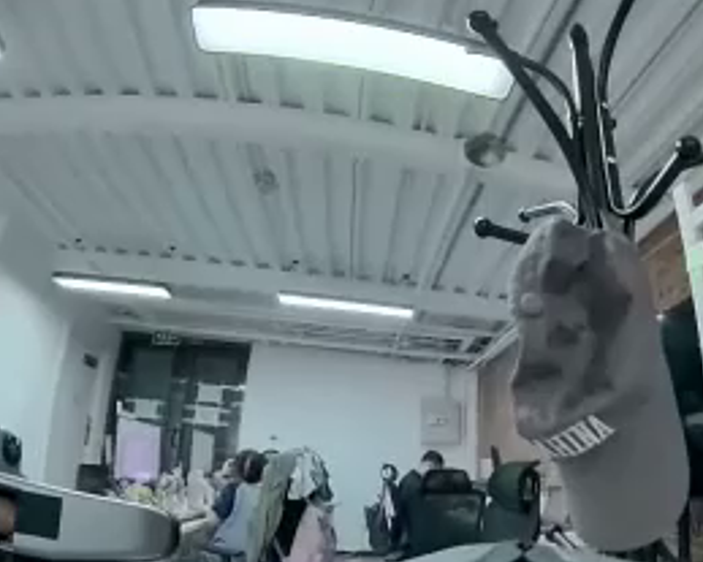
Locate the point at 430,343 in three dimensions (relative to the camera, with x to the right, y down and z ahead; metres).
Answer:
(0.859, 0.696, 4.571)

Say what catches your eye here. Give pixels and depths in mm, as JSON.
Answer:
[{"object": "cap", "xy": [598, 348], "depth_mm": 248}]

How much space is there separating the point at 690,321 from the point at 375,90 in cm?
185.3

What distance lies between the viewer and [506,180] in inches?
87.44

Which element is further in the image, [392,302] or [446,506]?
[392,302]

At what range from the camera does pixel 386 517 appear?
3.181 meters

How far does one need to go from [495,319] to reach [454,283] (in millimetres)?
582

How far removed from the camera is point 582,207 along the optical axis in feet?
1.239

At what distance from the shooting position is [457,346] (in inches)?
177.16

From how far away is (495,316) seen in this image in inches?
154.15

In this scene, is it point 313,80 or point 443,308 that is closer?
point 313,80

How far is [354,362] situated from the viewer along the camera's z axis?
4.938 metres

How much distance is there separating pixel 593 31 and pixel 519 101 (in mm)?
529

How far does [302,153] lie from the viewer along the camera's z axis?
2.691 m

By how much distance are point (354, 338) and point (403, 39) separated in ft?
11.931

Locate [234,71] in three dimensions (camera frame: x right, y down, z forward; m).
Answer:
(-0.652, -1.076, 2.205)

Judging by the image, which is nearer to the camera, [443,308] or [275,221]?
[275,221]

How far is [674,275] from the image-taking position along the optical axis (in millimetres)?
1693
